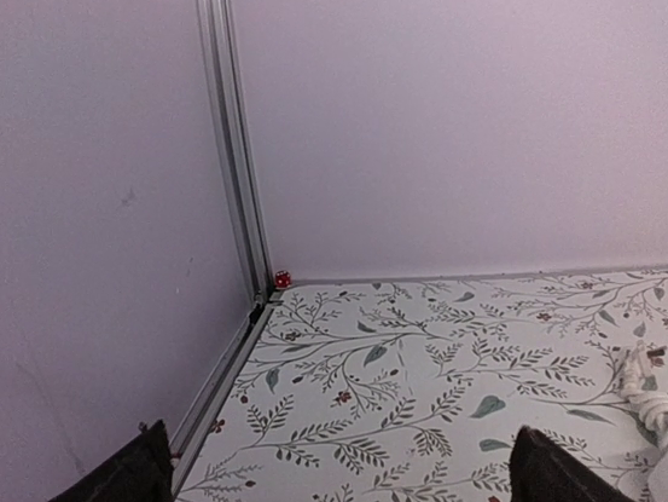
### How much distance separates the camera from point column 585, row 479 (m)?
Looks like 0.063 m.

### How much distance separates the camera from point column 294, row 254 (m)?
Looks like 0.549 m.

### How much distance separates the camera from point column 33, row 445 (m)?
Looks like 0.190 m.

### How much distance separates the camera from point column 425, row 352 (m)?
Looks like 0.365 m.

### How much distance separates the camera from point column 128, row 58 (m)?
Looks like 0.299 m.

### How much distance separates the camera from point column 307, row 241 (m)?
Looks like 0.537 m.

